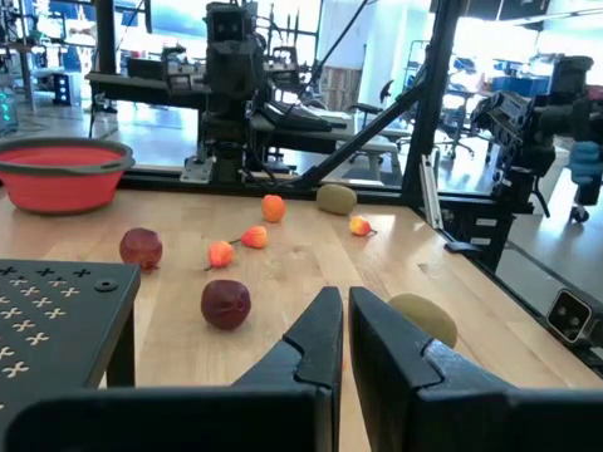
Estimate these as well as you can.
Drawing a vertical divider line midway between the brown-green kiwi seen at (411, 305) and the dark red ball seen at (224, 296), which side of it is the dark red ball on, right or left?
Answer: left
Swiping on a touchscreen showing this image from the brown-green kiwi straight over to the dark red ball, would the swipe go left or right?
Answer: left
